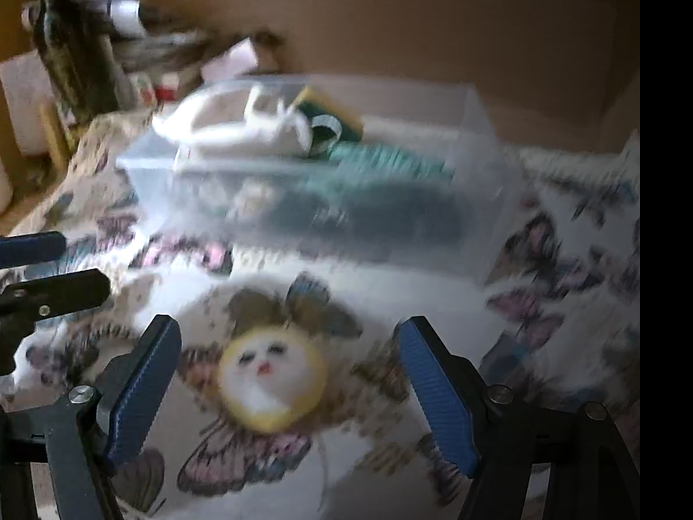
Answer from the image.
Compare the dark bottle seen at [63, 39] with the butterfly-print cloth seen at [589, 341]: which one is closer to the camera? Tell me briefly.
The butterfly-print cloth.

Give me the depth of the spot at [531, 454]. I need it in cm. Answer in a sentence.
I'd say 5.7 cm.

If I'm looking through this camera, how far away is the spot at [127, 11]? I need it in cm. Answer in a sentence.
I'd estimate 27.5 cm.

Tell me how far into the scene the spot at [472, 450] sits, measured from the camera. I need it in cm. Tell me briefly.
Maybe 6.5 cm.

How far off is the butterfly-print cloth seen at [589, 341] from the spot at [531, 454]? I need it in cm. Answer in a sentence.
It's about 17.1 cm.

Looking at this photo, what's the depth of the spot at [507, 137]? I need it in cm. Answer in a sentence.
It's about 39.6 cm away.

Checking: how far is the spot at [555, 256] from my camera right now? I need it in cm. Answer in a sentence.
It's roughly 22.7 cm from the lens.

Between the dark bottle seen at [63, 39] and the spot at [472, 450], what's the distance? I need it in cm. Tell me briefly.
Best guess: 44.2 cm.

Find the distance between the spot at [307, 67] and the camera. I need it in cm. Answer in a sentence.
The spot at [307, 67] sits about 40.5 cm away.

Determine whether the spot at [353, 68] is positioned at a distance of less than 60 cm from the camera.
yes

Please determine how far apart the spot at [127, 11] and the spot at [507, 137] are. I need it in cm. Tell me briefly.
Around 47.6 cm.

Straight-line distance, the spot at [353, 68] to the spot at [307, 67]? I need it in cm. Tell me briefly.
About 5.9 cm.

